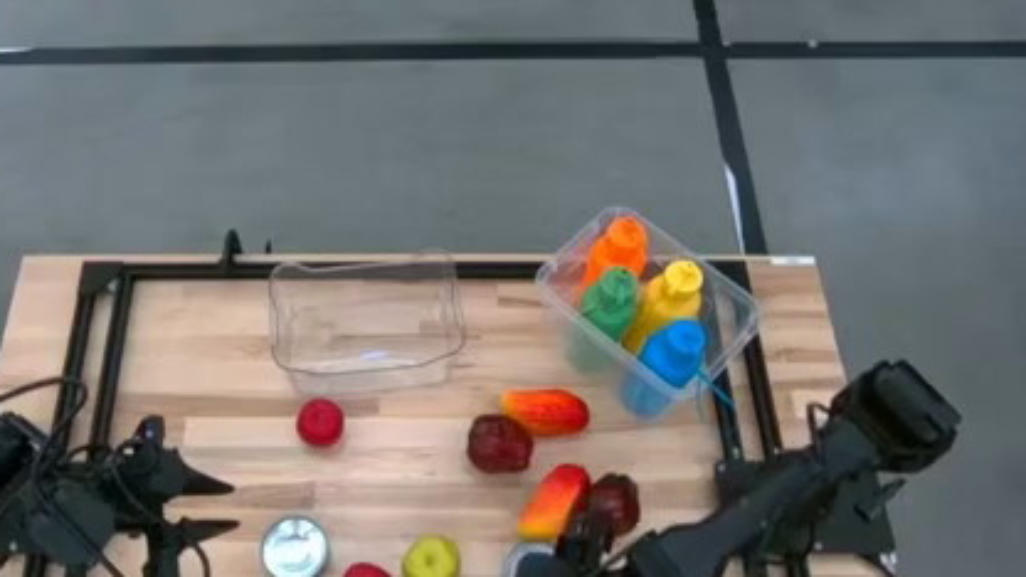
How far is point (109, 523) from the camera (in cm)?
73.0
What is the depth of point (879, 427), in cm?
68.1
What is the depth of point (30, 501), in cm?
62.6
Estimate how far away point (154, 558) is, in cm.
72.2
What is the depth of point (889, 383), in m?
0.66
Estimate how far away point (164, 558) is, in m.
0.72
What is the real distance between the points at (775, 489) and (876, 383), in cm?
13.2
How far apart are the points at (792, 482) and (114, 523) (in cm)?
59.7
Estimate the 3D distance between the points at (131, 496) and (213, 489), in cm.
12.0
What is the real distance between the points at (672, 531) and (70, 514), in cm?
50.3
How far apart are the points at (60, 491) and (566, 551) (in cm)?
51.3
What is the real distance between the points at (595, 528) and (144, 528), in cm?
46.6
